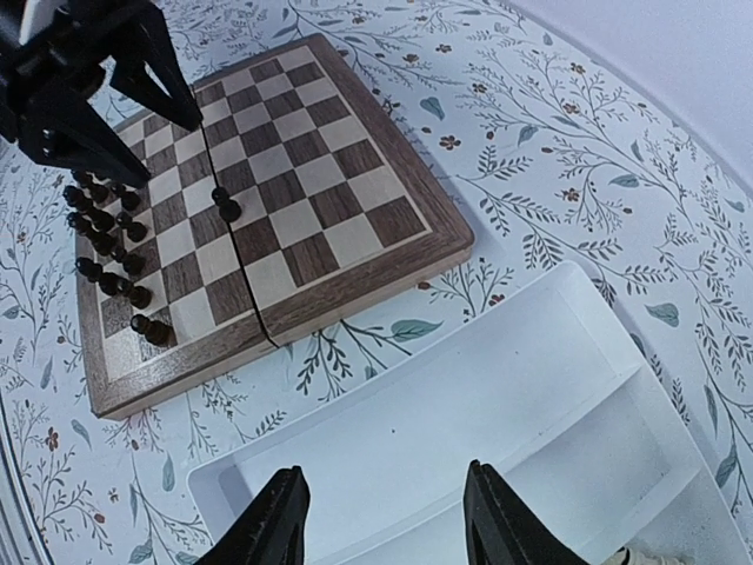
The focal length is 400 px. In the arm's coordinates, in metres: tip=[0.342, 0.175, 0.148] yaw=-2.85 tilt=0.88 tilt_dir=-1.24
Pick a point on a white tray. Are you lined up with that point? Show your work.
White tray: pixel (542, 391)
Where the gripper would land if lowered vertically: (396, 468)
Offset right in the image ≈ 0.091 m
Offset up in the image ≈ 0.040 m
Image right, in the arm's axes = (cos(yaw), sin(yaw)) = (cos(-2.85), sin(-2.85)) = (-0.958, -0.287)
Image up, in the arm's axes = (-sin(yaw), cos(yaw)) = (0.287, -0.958)
Move = offset right · image right + offset up · image up = 0.091 · (-0.958, -0.287) + 0.040 · (0.287, -0.958) = (-0.076, -0.064) m
New position = tip + move = (0.342, 0.175) + (-0.076, -0.064) = (0.266, 0.111) m
Length of the move = √((-0.076)² + (-0.064)²) = 0.099 m
Lined up (within 0.02 m)? 0.099 ≥ 0.02, so no
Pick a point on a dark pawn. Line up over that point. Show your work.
Dark pawn: pixel (153, 330)
Where the gripper would land if lowered vertically: (396, 468)
Offset right in the image ≈ -0.149 m
Offset up in the image ≈ 0.077 m
Image right, in the arm's axes = (cos(yaw), sin(yaw)) = (cos(-2.85), sin(-2.85)) = (-0.958, -0.287)
Image up, in the arm's axes = (-sin(yaw), cos(yaw)) = (0.287, -0.958)
Move = offset right · image right + offset up · image up = -0.149 · (-0.958, -0.287) + 0.077 · (0.287, -0.958) = (0.165, -0.031) m
New position = tip + move = (0.342, 0.175) + (0.165, -0.031) = (0.507, 0.144) m
Length of the move = √(0.165² + (-0.031)²) = 0.168 m
Lined up already (within 0.02 m)? 0.168 ≥ 0.02, so no
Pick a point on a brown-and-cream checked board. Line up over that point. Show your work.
Brown-and-cream checked board: pixel (346, 223)
Where the gripper would land if lowered vertically: (396, 468)
Offset right in the image ≈ -0.027 m
Offset up in the image ≈ 0.152 m
Image right, in the arm's axes = (cos(yaw), sin(yaw)) = (cos(-2.85), sin(-2.85)) = (-0.958, -0.287)
Image up, in the arm's axes = (-sin(yaw), cos(yaw)) = (0.287, -0.958)
Move = offset right · image right + offset up · image up = -0.027 · (-0.958, -0.287) + 0.152 · (0.287, -0.958) = (0.069, -0.138) m
New position = tip + move = (0.342, 0.175) + (0.069, -0.138) = (0.411, 0.037) m
Length of the move = √(0.069² + (-0.138)²) = 0.154 m
Lined up already (within 0.02 m)? 0.154 ≥ 0.02, so no
